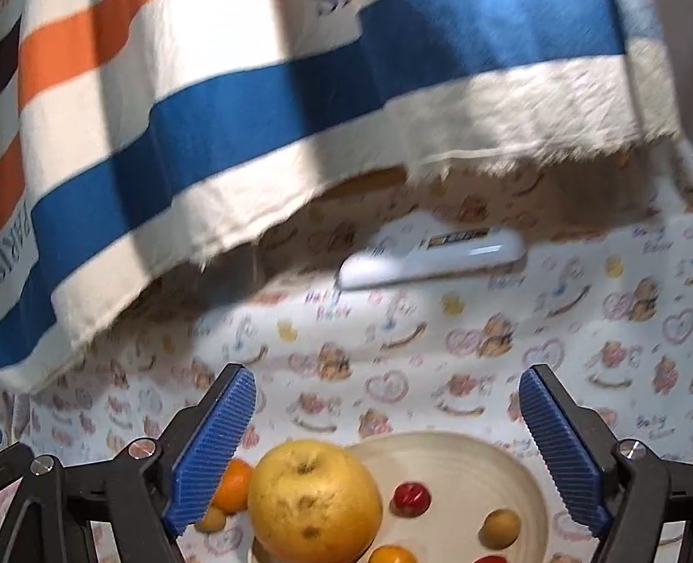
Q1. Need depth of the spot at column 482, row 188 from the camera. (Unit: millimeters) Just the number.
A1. 369

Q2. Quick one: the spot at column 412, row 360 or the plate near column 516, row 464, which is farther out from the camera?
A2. spot at column 412, row 360

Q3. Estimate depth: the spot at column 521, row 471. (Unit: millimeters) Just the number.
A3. 222

